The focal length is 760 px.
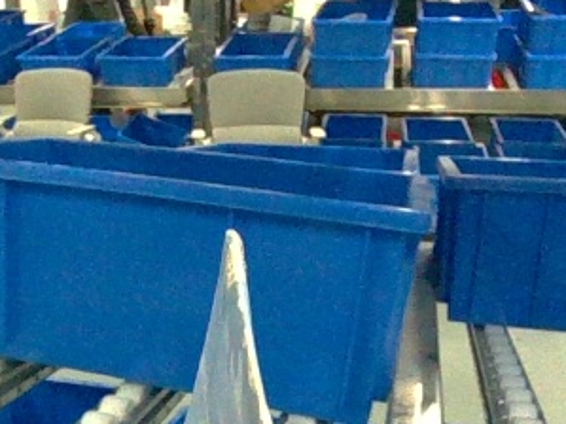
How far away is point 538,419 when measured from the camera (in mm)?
648

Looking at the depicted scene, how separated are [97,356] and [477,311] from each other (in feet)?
1.615

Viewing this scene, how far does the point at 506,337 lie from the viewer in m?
0.877

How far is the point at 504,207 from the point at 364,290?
39.2 centimetres

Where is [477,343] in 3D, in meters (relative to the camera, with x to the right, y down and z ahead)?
(0.217, 0.149, 0.870)

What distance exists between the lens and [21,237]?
1.991 feet

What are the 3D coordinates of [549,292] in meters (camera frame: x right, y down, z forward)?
(0.303, 0.095, 0.907)

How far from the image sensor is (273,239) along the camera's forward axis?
1.847ft

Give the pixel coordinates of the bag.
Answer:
[222, 400]

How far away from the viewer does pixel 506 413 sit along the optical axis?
662mm

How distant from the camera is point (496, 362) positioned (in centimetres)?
80.0

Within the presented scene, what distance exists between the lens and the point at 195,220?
22.60 inches

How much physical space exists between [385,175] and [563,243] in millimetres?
211

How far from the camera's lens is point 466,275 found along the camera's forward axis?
0.923 m
